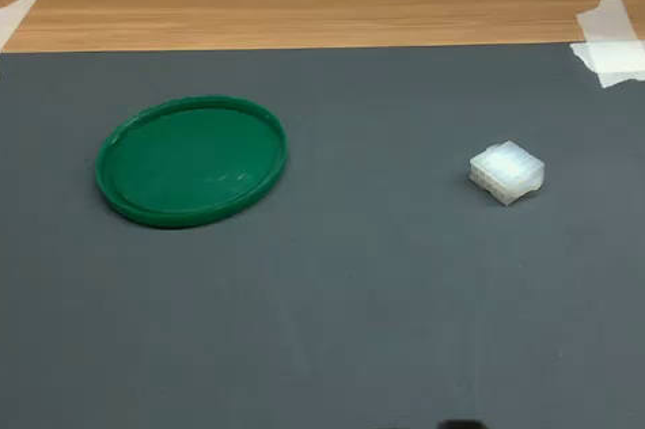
**Question:** Suppose another picture is butted against this photo's right edge. Is the green lid nearer that shared border than the opposite edge?
**Answer:** no

**Question:** Drag the green lid horizontally toward the nearest side edge of the frame. Which of its sides is at the front, left or right?
**Answer:** left

